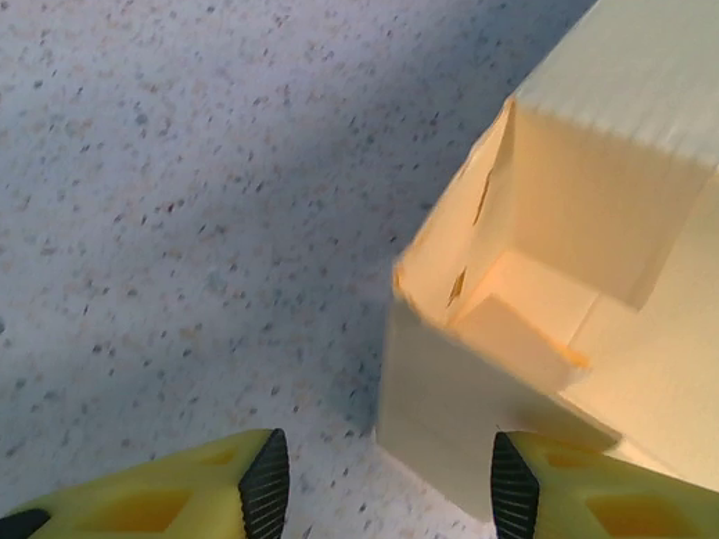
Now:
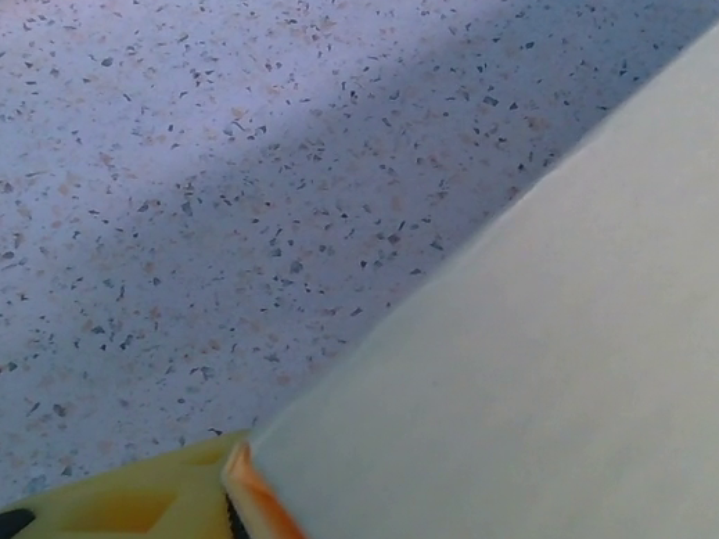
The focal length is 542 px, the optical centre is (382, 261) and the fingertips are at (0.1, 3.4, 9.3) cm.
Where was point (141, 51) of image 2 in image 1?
[235, 2]
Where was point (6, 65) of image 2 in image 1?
[137, 9]
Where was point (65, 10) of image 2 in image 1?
out of view
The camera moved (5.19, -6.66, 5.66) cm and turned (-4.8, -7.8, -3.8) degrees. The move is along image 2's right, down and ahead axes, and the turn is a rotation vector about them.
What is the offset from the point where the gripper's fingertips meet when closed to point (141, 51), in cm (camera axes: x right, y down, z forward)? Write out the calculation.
In image 1: (235, 2)
Lens distortion: small
Without the rotation = (235, 2) rotated by (4.8, 7.8, 3.8) degrees = (326, -56)
Disparity in x = 326 - 141 = 185 px
Pixels from centre = 326 - 382 = -56 px
Depth = (focal length * move right - pixels from centre * move ahead) / disparity = (542 * 5.19 - (-56) * 5.66) / 185 = (2812.98 - (-316.96)) / 185 = 3129.94 / 185 = 16.9 cm
Right of the camera = (x - centre x) * depth / focal length = (141 - 382) * 16.9 / 542 = -7.5 cm
Down from the camera = (y - centre y) * depth / focal length = (51 - 261) * 16.9 / 542 = -6.5 cm
Offset = (right, down, depth) - fingertips = (-7.5, -6.5, 16.9) - (0.1, 3.4, 9.3) = (-7.6, -9.9, 7.6) cm
Would closing now pinch that exact spot? no
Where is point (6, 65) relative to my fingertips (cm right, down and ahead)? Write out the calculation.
In image 1: (137, 9)
Lens distortion: small
Without the rotation = (137, 9) rotated by (4.8, 7.8, 3.8) degrees = (231, -48)
Disparity in x = 231 - 6 = 225 px
Pixels from centre = 231 - 382 = -151 px
Depth = (focal length * move right - pixels from centre * move ahead) / disparity = (542 * 5.19 - (-151) * 5.66) / 225 = (2812.98 - (-854.66)) / 225 = 3667.64 / 225 = 16.3 cm
Right of the camera: about -11.5 cm
Down from the camera: about -6.0 cm
Offset = (right, down, depth) - fingertips = (-11.5, -6.0, 16.3) - (0.1, 3.4, 9.3) = (-11.6, -9.4, 7.0) cm
Would closing now pinch that exact spot? no
